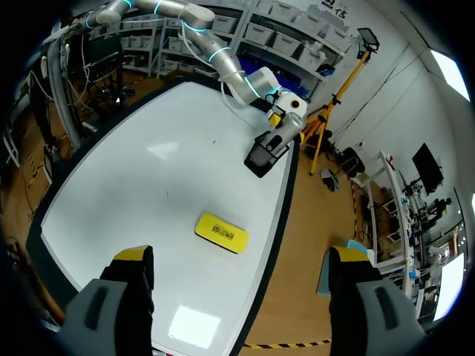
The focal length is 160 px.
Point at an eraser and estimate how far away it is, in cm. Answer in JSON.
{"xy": [222, 233], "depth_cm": 30.6}
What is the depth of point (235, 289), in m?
0.272
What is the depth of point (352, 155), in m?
1.326
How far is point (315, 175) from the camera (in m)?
1.814
